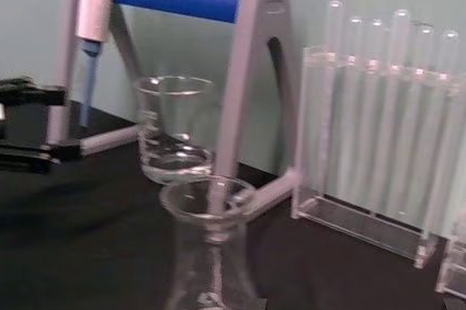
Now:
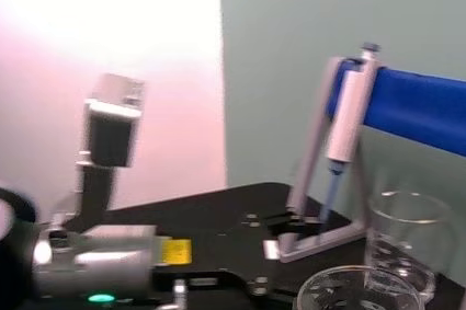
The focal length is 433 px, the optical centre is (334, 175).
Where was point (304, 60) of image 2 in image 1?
out of view
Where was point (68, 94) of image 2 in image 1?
out of view
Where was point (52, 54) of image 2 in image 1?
out of view
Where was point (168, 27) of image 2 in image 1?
out of view
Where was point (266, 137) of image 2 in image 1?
[38, 50]
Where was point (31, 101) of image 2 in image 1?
out of view
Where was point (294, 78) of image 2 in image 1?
out of view
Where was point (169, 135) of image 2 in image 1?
out of view
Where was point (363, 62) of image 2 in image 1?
out of view
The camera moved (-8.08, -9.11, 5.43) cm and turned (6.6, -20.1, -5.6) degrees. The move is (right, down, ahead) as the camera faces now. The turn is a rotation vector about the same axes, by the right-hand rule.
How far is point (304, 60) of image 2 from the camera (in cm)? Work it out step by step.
Same point in image 1: out of view, so can't triangulate
Depth by eye ≈ 76.3 cm
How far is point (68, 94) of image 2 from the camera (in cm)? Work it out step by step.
Same point in image 1: out of view, so can't triangulate
Depth by eye ≈ 85.9 cm
